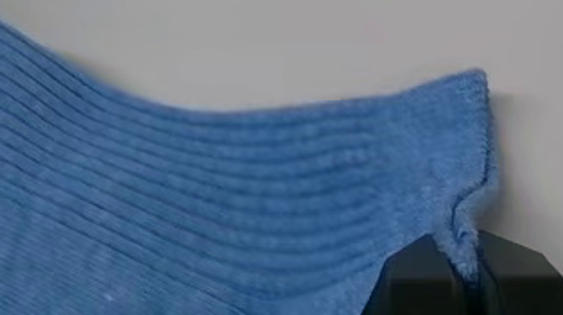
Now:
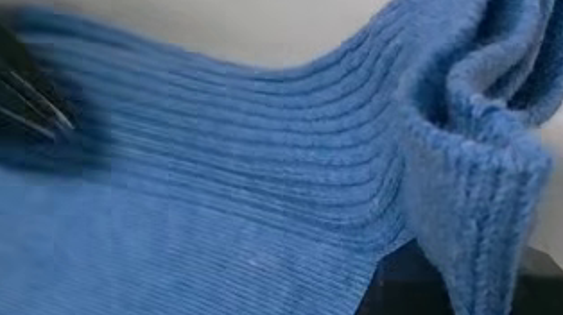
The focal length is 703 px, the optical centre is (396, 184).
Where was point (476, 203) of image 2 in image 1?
moved
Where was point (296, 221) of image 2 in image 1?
moved
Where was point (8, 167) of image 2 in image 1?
out of view
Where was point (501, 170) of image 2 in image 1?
moved
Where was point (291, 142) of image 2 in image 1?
moved
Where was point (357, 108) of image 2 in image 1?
moved
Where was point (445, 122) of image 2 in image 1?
moved
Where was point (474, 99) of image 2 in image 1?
moved
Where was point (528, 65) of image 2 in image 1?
on the gripper
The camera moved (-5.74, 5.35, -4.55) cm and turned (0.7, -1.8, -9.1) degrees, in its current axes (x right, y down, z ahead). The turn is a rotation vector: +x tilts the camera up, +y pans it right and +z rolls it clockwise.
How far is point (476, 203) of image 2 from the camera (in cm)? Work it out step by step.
Match in image 1: it moved, so can't triangulate
Depth by eye ≈ 6.2 cm
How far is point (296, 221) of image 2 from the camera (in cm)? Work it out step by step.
Match in image 1: it moved, so can't triangulate
Depth by eye ≈ 12.6 cm
